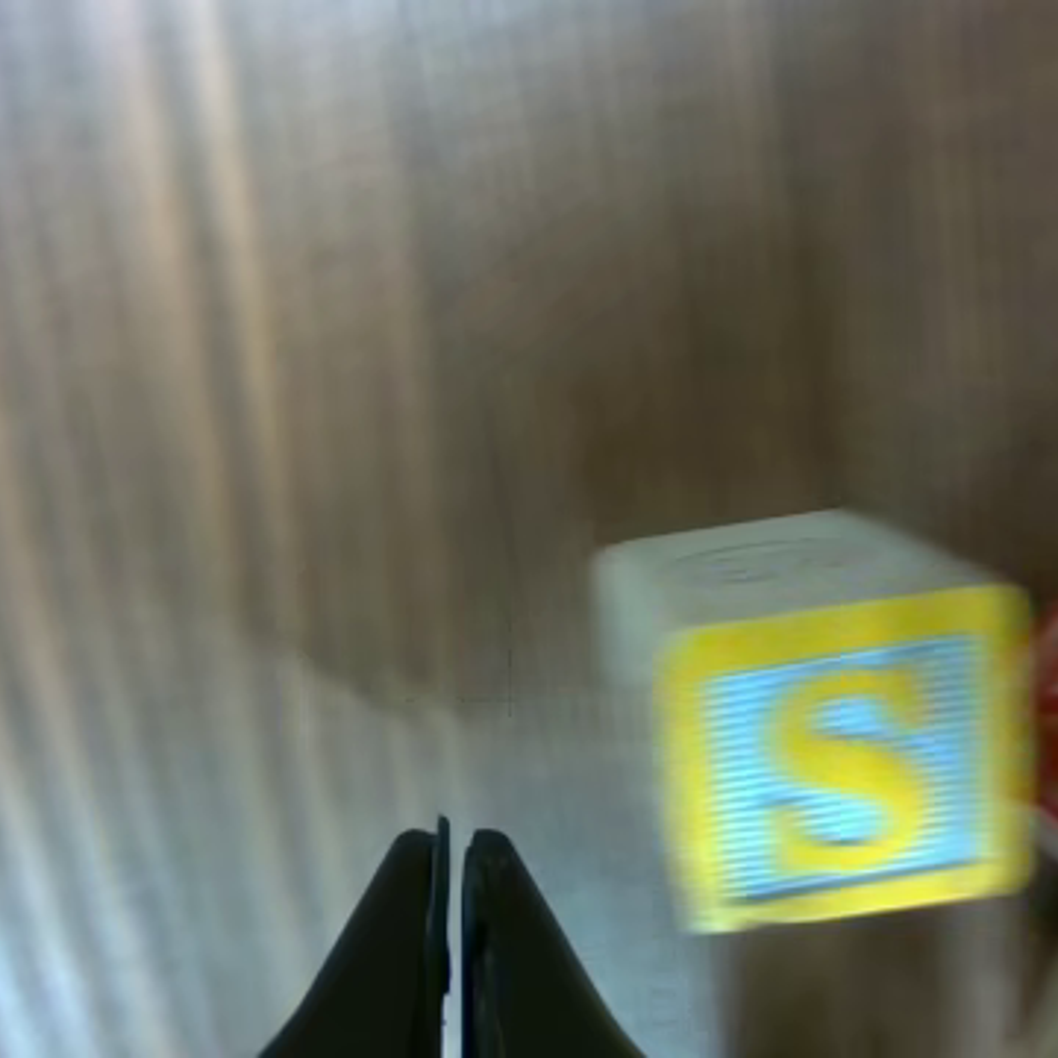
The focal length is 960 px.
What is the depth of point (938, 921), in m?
0.120
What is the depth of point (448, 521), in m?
0.106
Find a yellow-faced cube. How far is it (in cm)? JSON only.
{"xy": [812, 642], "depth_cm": 7.9}
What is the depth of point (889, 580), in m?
0.085
